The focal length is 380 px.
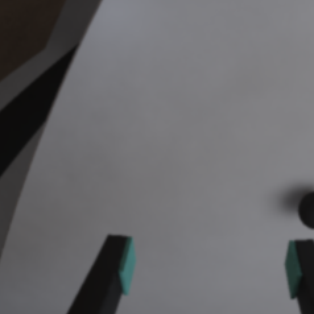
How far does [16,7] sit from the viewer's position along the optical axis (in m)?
0.794

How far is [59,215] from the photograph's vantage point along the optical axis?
1.181ft

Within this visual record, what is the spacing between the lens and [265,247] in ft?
1.138

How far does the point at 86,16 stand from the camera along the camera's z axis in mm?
1160
